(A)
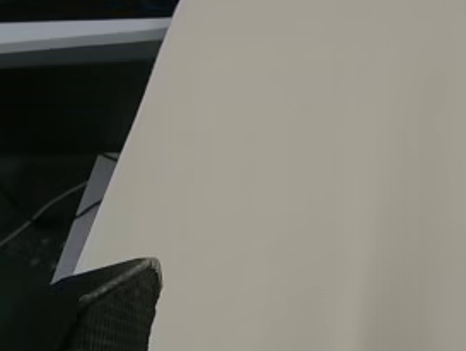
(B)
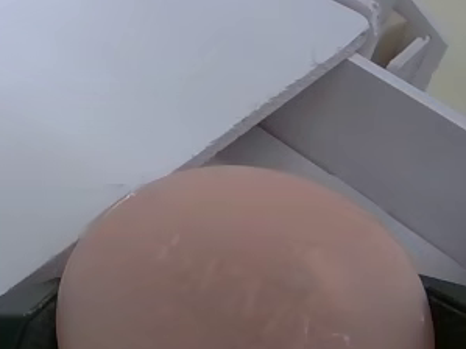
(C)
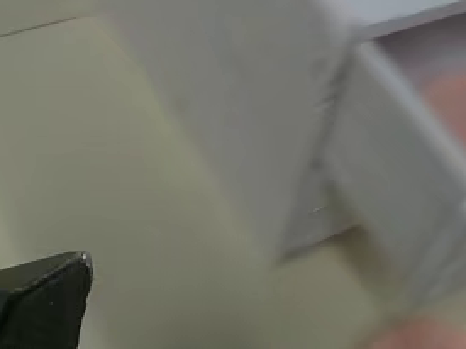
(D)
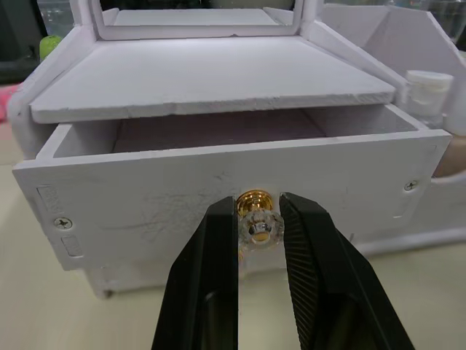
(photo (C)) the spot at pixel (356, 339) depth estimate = 25.2 cm
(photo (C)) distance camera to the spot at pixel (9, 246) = 26.7 cm
